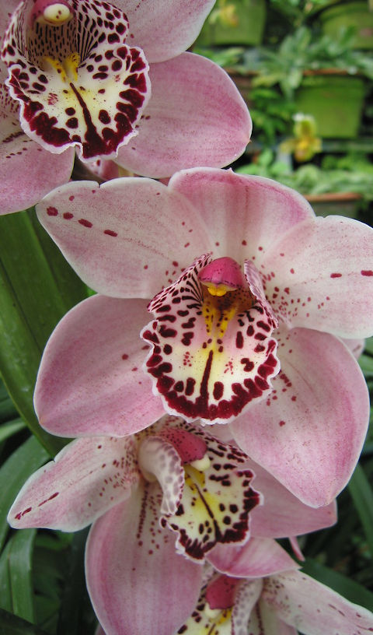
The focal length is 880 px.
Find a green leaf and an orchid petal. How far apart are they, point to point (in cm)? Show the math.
Green leaf: at (22, 573), depth ≈ 24.8 cm
Orchid petal: at (308, 417), depth ≈ 23.7 cm
Offset in the image plane ≈ 9.1 cm
Depth offset = 24.8 - 23.7 = 1.1 cm
Straight-line distance = √(offset in the image plane² + depth offset²) = √(9.1² + 1.1²) = 9.2 cm
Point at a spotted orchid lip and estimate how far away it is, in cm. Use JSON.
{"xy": [211, 342], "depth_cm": 22.7}
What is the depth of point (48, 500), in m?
0.23
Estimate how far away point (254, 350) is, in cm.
22.4
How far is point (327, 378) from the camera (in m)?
0.24
